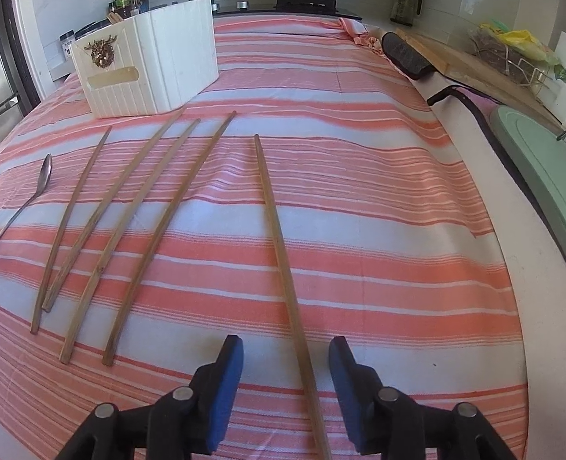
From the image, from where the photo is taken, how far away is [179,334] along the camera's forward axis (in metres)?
0.120

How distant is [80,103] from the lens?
0.335 meters

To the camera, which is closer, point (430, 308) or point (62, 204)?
point (430, 308)

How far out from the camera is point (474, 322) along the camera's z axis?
0.115 metres

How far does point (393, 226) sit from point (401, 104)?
19.1 centimetres

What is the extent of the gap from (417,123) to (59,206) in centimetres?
36.0

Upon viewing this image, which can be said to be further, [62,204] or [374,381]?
[62,204]

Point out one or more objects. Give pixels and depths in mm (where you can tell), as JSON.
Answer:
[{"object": "spoon", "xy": [31, 199]}, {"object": "lone chopstick", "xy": [289, 292], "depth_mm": 136}, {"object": "wooden cutting board", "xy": [478, 72]}, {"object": "holder", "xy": [148, 72], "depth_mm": 220}]

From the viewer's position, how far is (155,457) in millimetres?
43

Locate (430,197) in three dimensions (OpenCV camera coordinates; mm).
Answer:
(107, -27, 176)

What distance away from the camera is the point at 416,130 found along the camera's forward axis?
0.232m

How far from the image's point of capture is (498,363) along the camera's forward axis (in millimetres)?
98

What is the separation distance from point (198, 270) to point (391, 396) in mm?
115

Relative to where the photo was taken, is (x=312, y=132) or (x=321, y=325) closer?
(x=321, y=325)

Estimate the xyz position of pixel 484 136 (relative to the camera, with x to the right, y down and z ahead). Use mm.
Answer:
(154, -80, 159)

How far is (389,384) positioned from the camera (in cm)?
10.4

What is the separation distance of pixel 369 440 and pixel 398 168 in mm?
194

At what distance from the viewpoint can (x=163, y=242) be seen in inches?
6.08
